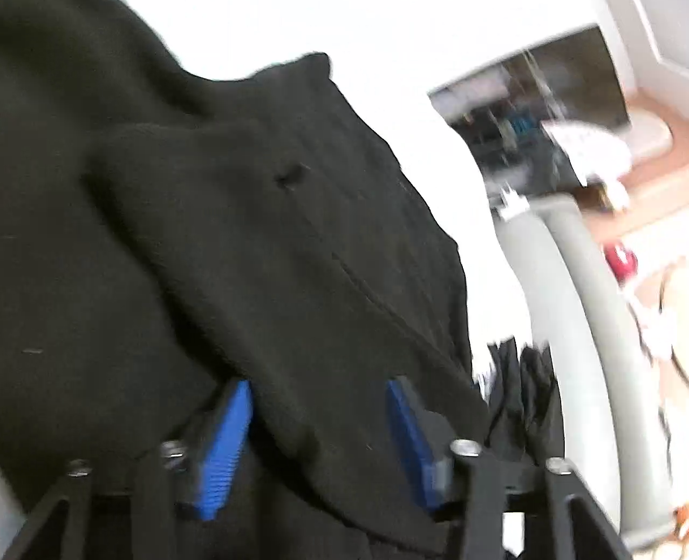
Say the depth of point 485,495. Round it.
Approx. 5 centimeters.
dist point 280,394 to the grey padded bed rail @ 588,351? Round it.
Approx. 125 centimeters.
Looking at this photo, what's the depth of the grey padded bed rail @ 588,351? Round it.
Approx. 95 centimeters.
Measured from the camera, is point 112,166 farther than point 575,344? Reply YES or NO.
NO.
